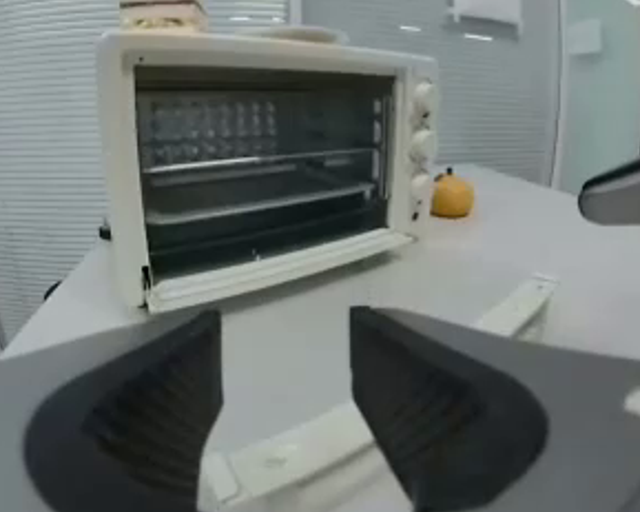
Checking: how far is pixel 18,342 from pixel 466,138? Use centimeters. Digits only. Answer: 121.3
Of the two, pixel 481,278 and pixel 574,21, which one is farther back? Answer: pixel 574,21
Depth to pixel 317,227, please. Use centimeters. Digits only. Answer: 45.0
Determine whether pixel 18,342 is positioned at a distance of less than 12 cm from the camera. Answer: No
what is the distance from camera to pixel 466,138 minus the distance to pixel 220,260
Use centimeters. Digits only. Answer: 67.2
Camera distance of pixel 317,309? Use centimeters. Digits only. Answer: 35.9
